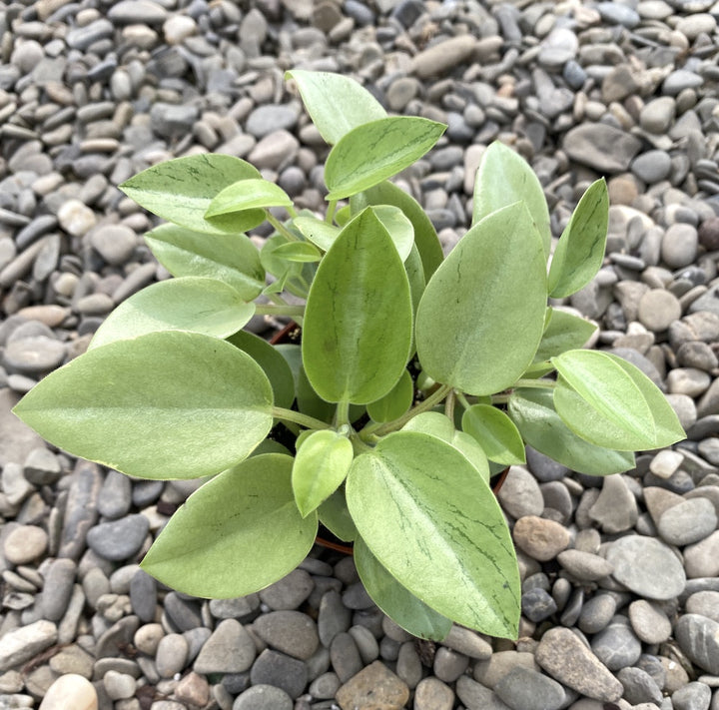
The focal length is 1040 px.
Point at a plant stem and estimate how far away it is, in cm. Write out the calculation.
Pixel: (409, 413)
Endpoints: (362, 437), (451, 388)
Apparent span = sqrt((451 - 362)^2 + (437 - 388)^2) = 102 px
Real span: about 3.9 cm
Depth = focal length * real span / apparent span = 1040 * 3.9 / 102 = 39.8 cm
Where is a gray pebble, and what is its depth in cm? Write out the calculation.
Pixel: (119, 537)
Endpoints: (90, 546), (149, 526)
Apparent span = sqrt((149 - 90)^2 + (546 - 526)^2) = 62 px
Real span: about 2.9 cm
Depth = focal length * real span / apparent span = 1040 * 2.9 / 62 = 48.6 cm
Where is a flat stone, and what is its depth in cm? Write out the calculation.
Pixel: (576, 666)
Endpoints: (541, 638), (618, 698)
Apparent span = sqrt((618 - 541)^2 + (698 - 638)^2) = 98 px
Real span: about 4.1 cm
Depth = focal length * real span / apparent span = 1040 * 4.1 / 98 = 43.5 cm
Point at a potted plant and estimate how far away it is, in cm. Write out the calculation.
Pixel: (355, 369)
Endpoints: (15, 409), (639, 374)
Apparent span = sqrt((639 - 15)^2 + (409 - 374)^2) = 625 px
Real span: about 22.1 cm
Depth = focal length * real span / apparent span = 1040 * 22.1 / 625 = 36.8 cm
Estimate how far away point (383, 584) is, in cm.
40.2
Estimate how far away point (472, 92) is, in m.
0.640
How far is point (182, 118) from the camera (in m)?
0.629
